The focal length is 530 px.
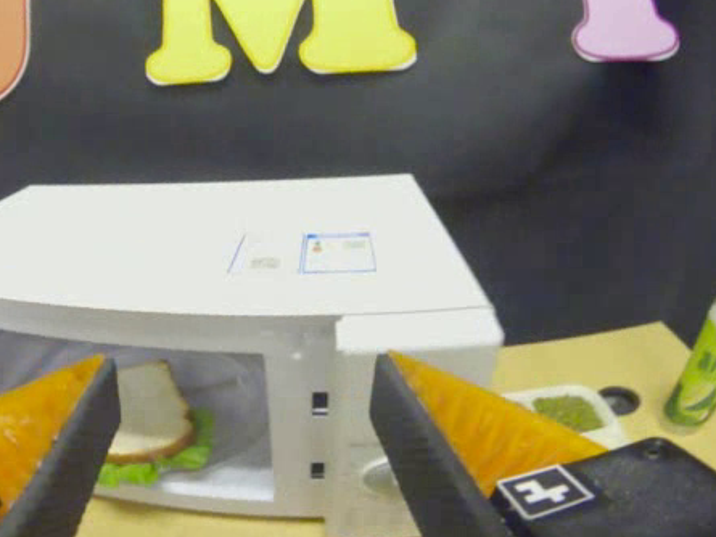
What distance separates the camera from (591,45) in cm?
59.1

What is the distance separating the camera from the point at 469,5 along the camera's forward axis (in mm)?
582

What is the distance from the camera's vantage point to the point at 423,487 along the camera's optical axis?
0.360 ft

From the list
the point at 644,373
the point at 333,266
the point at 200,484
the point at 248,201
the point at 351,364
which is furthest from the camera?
the point at 644,373

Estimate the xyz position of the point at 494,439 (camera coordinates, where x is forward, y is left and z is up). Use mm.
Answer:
(112, -33, -46)

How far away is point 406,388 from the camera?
13.5cm

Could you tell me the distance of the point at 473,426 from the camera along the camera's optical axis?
119mm

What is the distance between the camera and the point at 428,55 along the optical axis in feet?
1.999

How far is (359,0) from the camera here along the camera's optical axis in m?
0.576

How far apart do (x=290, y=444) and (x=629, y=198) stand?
612 mm

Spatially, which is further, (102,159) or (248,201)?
(102,159)

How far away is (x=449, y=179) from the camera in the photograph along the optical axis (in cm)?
67.1

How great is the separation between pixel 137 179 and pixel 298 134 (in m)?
0.233

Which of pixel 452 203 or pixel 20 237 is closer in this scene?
pixel 20 237

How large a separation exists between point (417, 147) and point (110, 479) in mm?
550

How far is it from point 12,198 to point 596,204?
74.8 centimetres

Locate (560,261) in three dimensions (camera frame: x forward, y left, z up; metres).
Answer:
(0.723, -0.299, -0.001)
